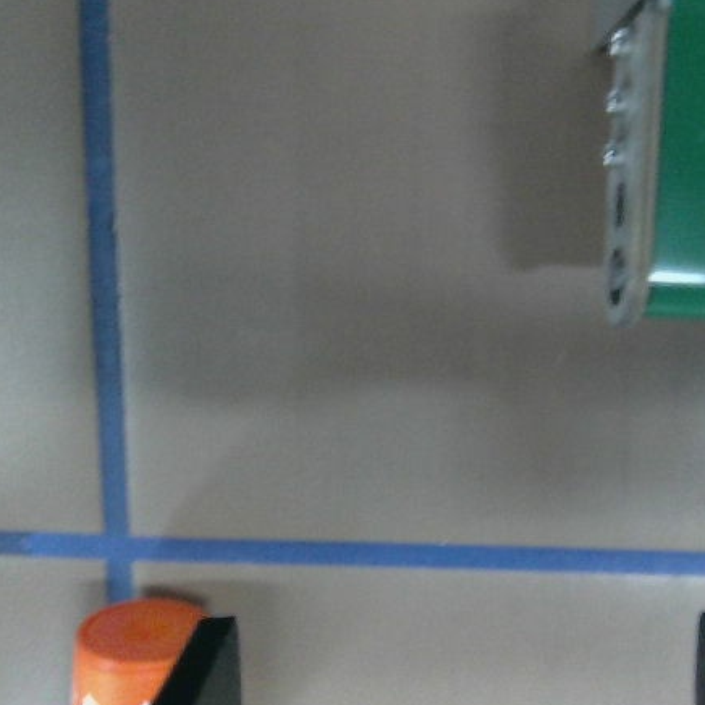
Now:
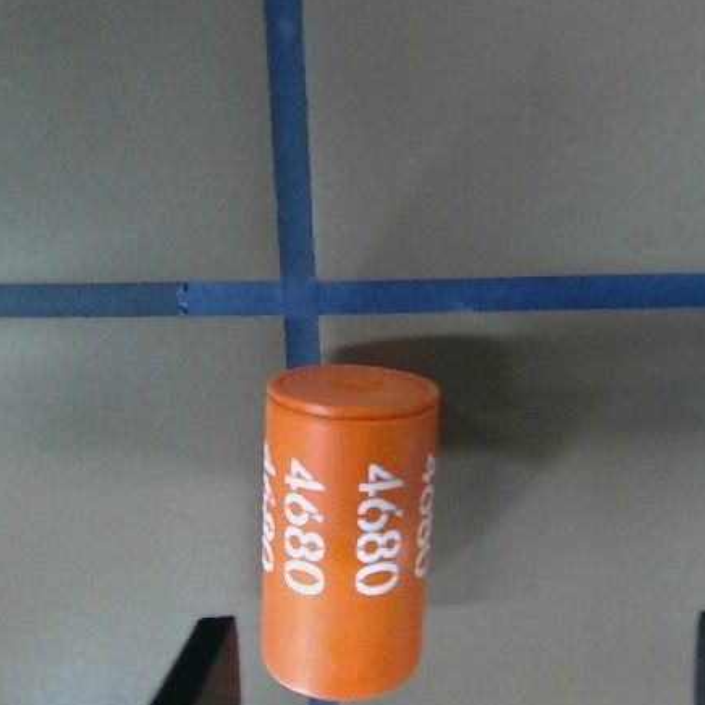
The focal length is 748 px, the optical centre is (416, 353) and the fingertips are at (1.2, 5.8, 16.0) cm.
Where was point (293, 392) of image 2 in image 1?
[94, 640]
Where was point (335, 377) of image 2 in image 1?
[134, 619]
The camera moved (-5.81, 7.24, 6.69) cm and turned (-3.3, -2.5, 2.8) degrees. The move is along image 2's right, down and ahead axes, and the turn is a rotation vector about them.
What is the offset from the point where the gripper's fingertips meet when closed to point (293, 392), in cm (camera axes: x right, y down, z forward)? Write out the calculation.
Match in image 1: (94, 640)
Lens distortion: small
Corrected for the turn = (94, 640) rotated by (3.3, 2.5, -2.8) degrees = (151, 601)
Parallax in y = 601 - 392 = 209 px
Pixels from centre = 601 - 353 = 248 px
Depth = (focal length * move down - pixels from centre * move ahead) / parallax = (748 * 7.24 - 248 * 6.69) / 209 = (5415.52 - 1659.12) / 209 = 3756.4 / 209 = 18.0 cm
Right of the camera = (x - centre x) * depth / focal length = (293 - 416) * 18.0 / 748 = -3.0 cm
Down from the camera = (y - centre y) * depth / focal length = (392 - 353) * 18.0 / 748 = 0.9 cm
Offset = (right, down, depth) - fingertips = (-3.0, 0.9, 18.0) - (1.2, 5.8, 16.0) = (-4.2, -4.9, 2.0) cm
Between the fingers? no
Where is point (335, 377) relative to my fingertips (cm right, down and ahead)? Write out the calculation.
Match in image 1: (134, 619)
Lens distortion: small
Corrected for the turn = (134, 619) rotated by (3.3, 2.5, -2.8) degrees = (187, 580)
Parallax in y = 580 - 377 = 203 px
Pixels from centre = 580 - 353 = 227 px
Depth = (focal length * move down - pixels from centre * move ahead) / parallax = (748 * 7.24 - 227 * 6.69) / 203 = (5415.52 - 1518.63) / 203 = 3896.89 / 203 = 19.2 cm
Right of the camera = (x - centre x) * depth / focal length = (335 - 416) * 19.2 / 748 = -2.1 cm
Down from the camera = (y - centre y) * depth / focal length = (377 - 353) * 19.2 / 748 = 0.6 cm
Offset = (right, down, depth) - fingertips = (-2.1, 0.6, 19.2) - (1.2, 5.8, 16.0) = (-3.3, -5.2, 3.2) cm
Between the fingers? no
